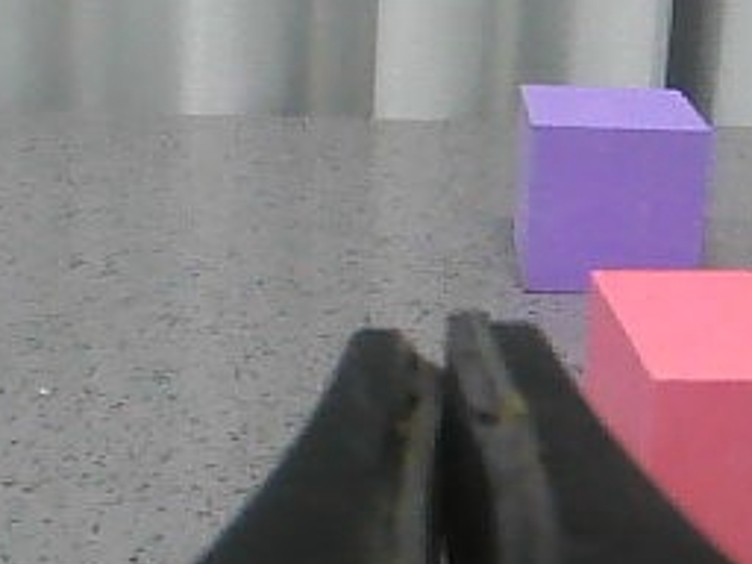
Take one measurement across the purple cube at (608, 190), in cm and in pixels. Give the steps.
Real span ≈ 6.4 cm
Endpoints: (519, 188), (707, 194)
Span in the image = √((707 - 519)² + (194 - 188)²) = 188 px
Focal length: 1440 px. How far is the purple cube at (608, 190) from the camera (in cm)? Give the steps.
Distance = focal length · real span / span in the image = 1440 · 6.4 / 188 = 49.0 cm
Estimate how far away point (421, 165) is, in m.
0.65
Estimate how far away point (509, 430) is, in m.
0.10
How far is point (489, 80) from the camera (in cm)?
74.2
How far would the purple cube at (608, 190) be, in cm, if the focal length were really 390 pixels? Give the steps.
Distance = focal length · real span / span in the image = 390 · 6.4 / 188 = 13.3 cm
